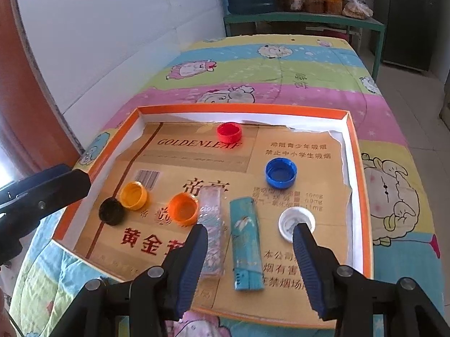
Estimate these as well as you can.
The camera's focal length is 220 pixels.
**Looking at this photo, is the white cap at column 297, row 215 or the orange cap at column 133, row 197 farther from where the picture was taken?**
the orange cap

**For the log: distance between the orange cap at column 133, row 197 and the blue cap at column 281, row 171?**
about 16.1 cm

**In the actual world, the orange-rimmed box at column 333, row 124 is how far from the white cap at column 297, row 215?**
about 13.4 cm

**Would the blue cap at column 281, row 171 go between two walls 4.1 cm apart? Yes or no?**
yes

